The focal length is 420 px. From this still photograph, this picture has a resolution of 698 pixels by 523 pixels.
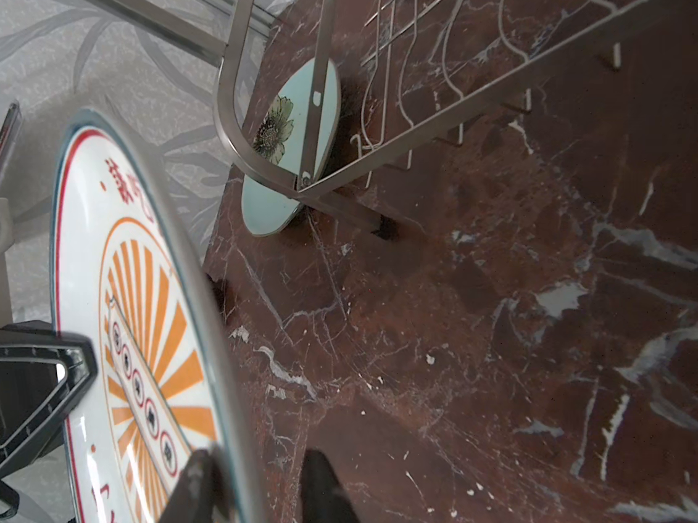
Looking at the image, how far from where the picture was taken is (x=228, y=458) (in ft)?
0.266

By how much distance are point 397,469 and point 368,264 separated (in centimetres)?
13.4

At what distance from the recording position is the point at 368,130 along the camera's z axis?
38.7 cm

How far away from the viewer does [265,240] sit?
497 mm

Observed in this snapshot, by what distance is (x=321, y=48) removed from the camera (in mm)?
310

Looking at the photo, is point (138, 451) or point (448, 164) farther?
point (448, 164)

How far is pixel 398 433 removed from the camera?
0.915 ft

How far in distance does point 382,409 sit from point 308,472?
0.212 metres

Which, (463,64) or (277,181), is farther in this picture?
(463,64)

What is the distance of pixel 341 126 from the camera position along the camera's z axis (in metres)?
0.425

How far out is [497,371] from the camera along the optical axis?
24.2cm

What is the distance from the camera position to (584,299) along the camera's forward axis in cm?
22.1

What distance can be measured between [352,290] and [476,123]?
0.471ft

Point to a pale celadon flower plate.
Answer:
(290, 146)

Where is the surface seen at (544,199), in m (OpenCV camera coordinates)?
(0.097, -0.031, 0.246)

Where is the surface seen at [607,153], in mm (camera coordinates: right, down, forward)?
(117, -49, 228)

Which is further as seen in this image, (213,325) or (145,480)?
(145,480)

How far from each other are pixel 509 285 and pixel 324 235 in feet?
0.610
